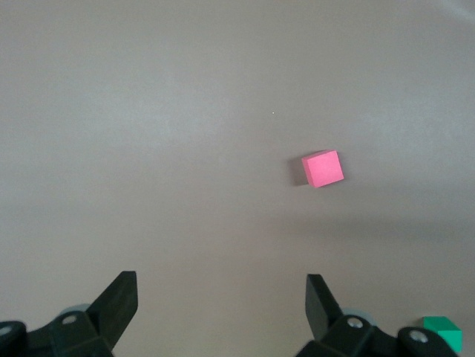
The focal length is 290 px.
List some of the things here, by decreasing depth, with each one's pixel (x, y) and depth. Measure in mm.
- green cube: [442, 326], 620 mm
- pink cube: [322, 168], 565 mm

